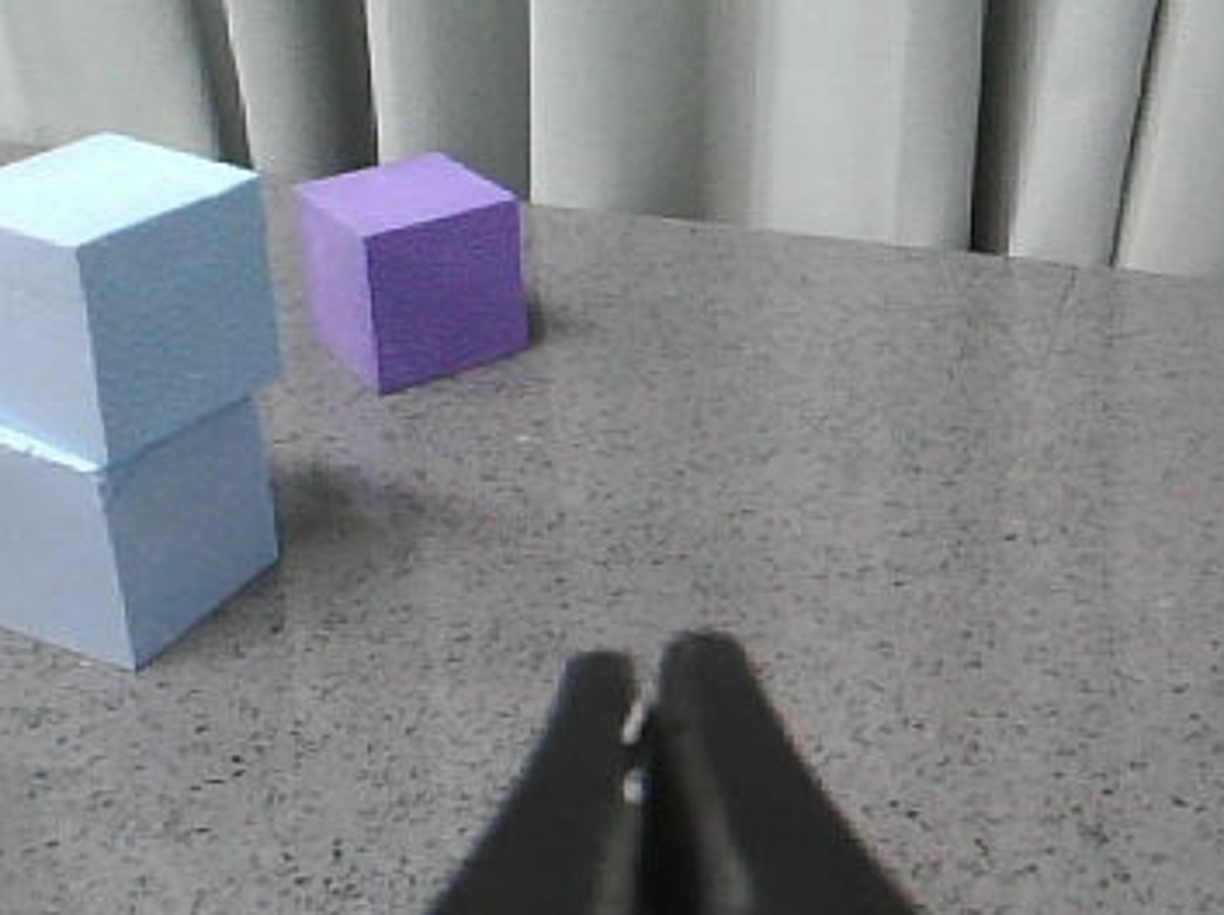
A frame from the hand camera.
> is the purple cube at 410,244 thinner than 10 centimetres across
Yes
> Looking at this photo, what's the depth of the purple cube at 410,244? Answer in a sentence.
From the lens, the purple cube at 410,244 is about 57.5 centimetres away.
